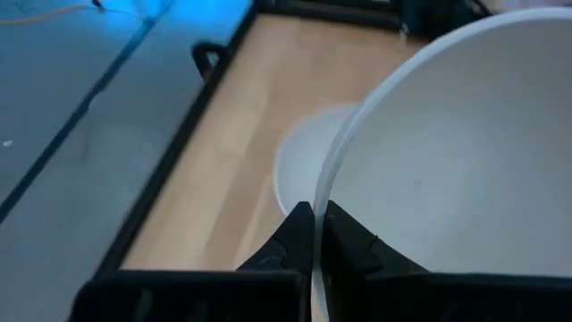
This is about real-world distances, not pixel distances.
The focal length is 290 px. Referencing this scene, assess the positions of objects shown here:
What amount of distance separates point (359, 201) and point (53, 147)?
2.052 metres

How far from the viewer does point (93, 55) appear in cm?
199.5

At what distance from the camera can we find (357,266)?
0.061 m

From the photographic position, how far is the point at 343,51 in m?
0.563

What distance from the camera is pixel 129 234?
40.3cm

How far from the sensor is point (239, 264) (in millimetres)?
387

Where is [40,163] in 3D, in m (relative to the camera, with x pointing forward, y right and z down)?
(1.590, -1.378, -0.005)

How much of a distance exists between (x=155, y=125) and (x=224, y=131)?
134.8 centimetres

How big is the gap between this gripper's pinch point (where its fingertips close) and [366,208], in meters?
0.028

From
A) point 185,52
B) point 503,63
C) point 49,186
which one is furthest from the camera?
point 185,52

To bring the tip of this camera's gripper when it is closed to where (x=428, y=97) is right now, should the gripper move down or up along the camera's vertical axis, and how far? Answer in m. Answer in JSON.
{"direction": "up", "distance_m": 0.045}

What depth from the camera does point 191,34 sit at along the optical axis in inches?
79.78

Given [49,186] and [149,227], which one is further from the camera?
[49,186]

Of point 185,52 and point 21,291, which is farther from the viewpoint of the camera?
point 185,52

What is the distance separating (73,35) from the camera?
2121 millimetres

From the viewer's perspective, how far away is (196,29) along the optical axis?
2051mm

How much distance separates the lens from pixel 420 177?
13.0cm

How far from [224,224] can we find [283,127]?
0.184 metres

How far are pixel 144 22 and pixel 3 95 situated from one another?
3.362 feet

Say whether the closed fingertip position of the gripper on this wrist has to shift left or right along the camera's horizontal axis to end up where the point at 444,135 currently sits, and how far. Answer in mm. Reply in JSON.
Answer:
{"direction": "right", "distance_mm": 57}

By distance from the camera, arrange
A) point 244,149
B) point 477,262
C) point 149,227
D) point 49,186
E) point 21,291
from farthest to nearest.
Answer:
point 49,186 > point 21,291 > point 244,149 > point 149,227 > point 477,262

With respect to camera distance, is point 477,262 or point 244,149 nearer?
point 477,262

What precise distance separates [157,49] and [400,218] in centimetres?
222.3

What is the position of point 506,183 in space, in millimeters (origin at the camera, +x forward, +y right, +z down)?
(136, 103, 9)

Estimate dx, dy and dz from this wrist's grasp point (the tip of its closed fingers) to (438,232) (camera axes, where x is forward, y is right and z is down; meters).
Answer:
(0.030, 0.062, 0.014)

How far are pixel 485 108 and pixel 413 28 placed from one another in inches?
20.90

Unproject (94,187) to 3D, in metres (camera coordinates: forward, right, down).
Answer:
(1.496, -1.014, 0.121)
